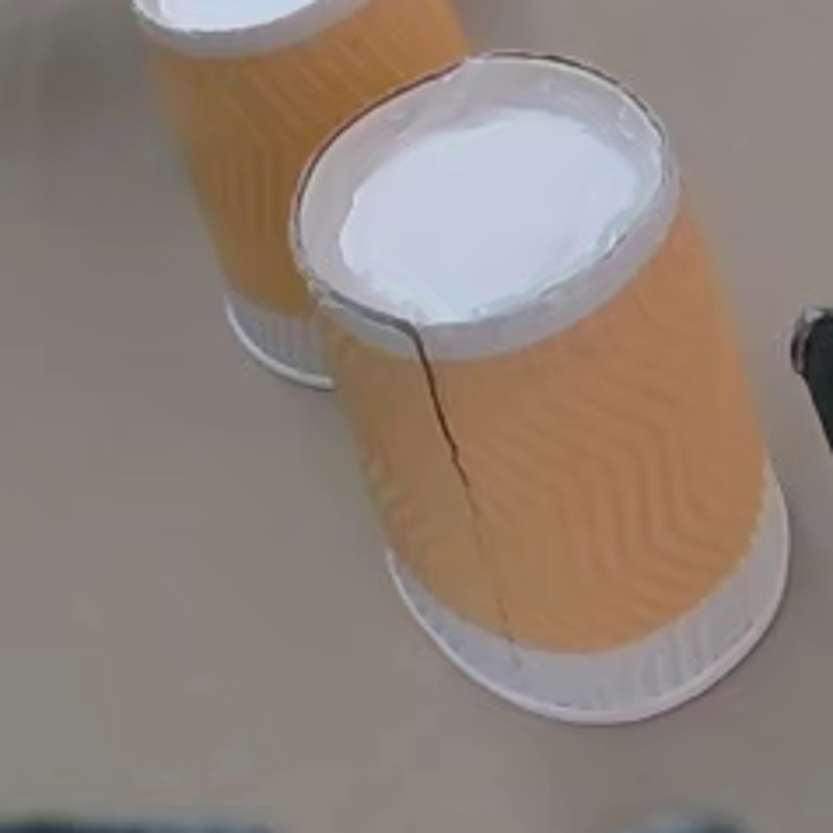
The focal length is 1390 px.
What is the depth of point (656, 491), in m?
0.192
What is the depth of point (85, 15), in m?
0.416
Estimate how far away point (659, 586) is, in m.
0.201
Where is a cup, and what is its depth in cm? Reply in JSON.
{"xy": [526, 330], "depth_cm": 17.3}
